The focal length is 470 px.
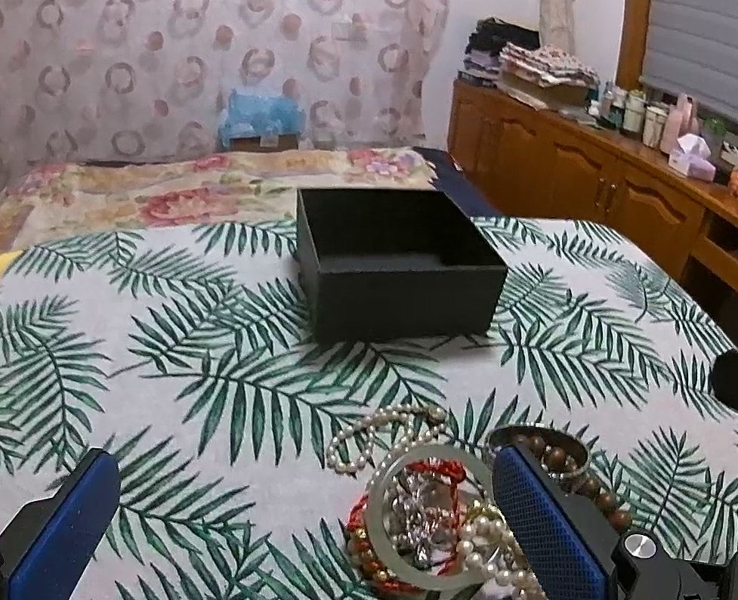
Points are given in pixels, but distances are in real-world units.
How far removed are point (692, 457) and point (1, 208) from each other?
148.7cm

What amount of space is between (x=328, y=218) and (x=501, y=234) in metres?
0.19

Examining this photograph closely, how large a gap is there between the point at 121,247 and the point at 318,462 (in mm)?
280

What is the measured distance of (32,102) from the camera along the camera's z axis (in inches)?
61.63

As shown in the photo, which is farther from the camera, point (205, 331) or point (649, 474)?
point (205, 331)

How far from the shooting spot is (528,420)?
0.883 feet

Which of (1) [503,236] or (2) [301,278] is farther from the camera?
(1) [503,236]

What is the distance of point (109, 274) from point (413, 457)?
286 mm

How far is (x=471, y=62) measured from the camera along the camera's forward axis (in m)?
2.11

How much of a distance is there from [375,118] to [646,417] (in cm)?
212.6

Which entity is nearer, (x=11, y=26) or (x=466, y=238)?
(x=466, y=238)

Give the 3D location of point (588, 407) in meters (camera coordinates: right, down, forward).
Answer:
(0.149, 0.070, 0.284)

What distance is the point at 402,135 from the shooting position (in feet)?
7.33

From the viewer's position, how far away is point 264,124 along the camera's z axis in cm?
196.8

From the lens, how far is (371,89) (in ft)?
6.85

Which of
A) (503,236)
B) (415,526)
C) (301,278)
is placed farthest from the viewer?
(503,236)

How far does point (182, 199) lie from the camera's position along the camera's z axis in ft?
3.83

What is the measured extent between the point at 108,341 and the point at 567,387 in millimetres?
316

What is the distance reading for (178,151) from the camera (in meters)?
1.97

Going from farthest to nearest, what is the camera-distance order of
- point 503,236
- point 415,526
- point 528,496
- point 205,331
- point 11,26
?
point 11,26
point 503,236
point 205,331
point 415,526
point 528,496

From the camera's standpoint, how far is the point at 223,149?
6.347ft

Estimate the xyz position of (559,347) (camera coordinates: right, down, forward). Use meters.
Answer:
(0.145, 0.035, 0.330)

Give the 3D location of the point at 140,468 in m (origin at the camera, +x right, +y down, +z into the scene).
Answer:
(-0.115, 0.087, 0.207)
